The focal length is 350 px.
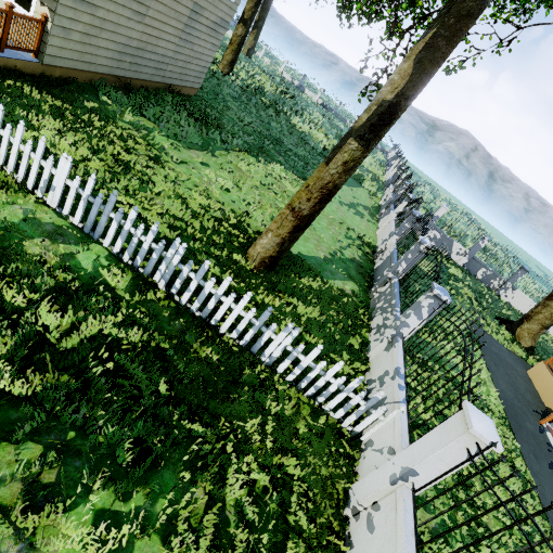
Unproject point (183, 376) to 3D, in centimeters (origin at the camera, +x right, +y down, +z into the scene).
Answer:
(-134, 144, 528)

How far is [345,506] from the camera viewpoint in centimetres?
520

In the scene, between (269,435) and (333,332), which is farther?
(333,332)

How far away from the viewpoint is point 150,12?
10253 mm

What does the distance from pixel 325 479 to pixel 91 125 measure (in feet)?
29.6

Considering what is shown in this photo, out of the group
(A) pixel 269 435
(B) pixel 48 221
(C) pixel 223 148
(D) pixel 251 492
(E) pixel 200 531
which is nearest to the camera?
(E) pixel 200 531

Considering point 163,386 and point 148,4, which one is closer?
point 163,386

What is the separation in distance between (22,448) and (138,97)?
1053 centimetres

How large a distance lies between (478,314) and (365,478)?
14.1 metres

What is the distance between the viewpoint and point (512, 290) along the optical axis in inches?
857

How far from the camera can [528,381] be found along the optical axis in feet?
45.2

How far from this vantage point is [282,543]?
4537 mm

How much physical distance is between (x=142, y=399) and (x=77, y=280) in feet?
6.93

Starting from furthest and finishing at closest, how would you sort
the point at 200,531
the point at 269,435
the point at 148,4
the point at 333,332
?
the point at 148,4 > the point at 333,332 > the point at 269,435 > the point at 200,531

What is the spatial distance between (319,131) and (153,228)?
24.7 metres

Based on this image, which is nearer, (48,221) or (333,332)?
(48,221)

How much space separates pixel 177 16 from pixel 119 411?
496 inches

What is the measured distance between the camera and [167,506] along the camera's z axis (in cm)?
416

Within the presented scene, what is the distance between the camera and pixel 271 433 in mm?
5254

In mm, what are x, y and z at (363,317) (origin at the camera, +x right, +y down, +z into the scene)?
(2459, 1102, 9660)

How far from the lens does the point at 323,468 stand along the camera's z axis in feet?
17.5

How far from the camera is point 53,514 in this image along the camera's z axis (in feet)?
11.4

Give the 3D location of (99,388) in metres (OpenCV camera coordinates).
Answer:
(-2.20, 1.38, 4.59)
